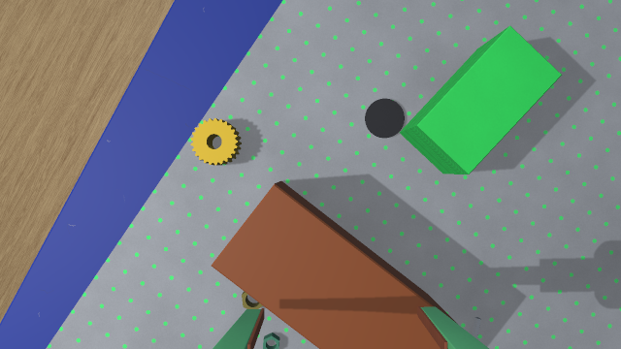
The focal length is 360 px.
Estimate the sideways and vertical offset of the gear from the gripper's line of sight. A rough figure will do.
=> left by 73 mm, up by 82 mm
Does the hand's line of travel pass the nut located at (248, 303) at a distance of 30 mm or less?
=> no
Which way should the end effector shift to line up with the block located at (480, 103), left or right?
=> right
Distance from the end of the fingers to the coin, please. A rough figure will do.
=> 117 mm
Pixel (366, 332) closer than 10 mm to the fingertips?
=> no
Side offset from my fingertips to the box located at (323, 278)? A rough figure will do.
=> left by 7 mm
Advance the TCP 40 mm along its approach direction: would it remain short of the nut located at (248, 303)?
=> yes
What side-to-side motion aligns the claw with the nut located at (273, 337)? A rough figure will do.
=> left by 37 mm
